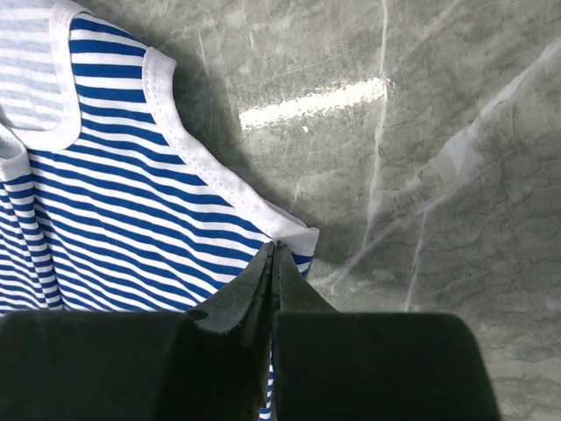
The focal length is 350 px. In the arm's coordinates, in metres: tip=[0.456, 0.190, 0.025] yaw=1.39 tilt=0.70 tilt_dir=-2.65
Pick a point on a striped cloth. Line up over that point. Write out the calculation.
Striped cloth: at (124, 218)
Going straight down, the gripper lands at: (283, 244)
Offset right in the picture ≈ -0.100 m
Offset up in the picture ≈ -0.003 m
Picture right, in the arm's axes = (cos(yaw), sin(yaw)) = (cos(1.39), sin(1.39)) = (0.180, 0.984)
Picture up, in the arm's axes = (-sin(yaw), cos(yaw)) = (-0.984, 0.180)
Move = offset right × picture right + offset up × picture up = -0.100 × (0.180, 0.984) + (-0.003) × (-0.984, 0.180) = (-0.015, -0.099) m
New position = tip + move = (0.456, 0.190) + (-0.015, -0.099) = (0.441, 0.091) m
Length of the move = √((-0.015)² + (-0.099)²) = 0.100 m
Lined up to begin with (within 0.02 m)? 0.100 ≥ 0.02, so no
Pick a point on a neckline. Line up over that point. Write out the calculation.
Neckline: at (63, 135)
Going straight down, the gripper lands at: (283, 244)
Offset right in the picture ≈ -0.137 m
Offset up in the picture ≈ 0.042 m
Picture right, in the arm's axes = (cos(yaw), sin(yaw)) = (cos(1.39), sin(1.39)) = (0.180, 0.984)
Picture up, in the arm's axes = (-sin(yaw), cos(yaw)) = (-0.984, 0.180)
Move = offset right × picture right + offset up × picture up = -0.137 × (0.180, 0.984) + 0.042 × (-0.984, 0.180) = (-0.066, -0.127) m
New position = tip + move = (0.456, 0.190) + (-0.066, -0.127) = (0.390, 0.063) m
Length of the move = √((-0.066)² + (-0.127)²) = 0.143 m
Lined up to begin with (within 0.02 m)? 0.143 ≥ 0.02, so no
